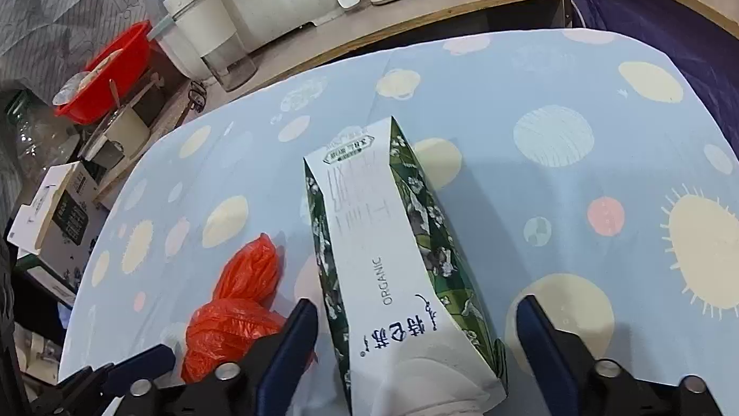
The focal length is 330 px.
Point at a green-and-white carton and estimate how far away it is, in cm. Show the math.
Location: (394, 266)
Edges: (327, 313), (467, 276)
Size in pixels = √((467 - 327)² + (313 - 276)²) = 145 px
Actual size ≈ 4.7 cm
Distance = focal length × actual size / size in pixels = 330 × 4.7 / 145 = 10.7 cm
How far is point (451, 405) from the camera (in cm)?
7.8
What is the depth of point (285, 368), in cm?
8.2
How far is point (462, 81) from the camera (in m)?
0.218
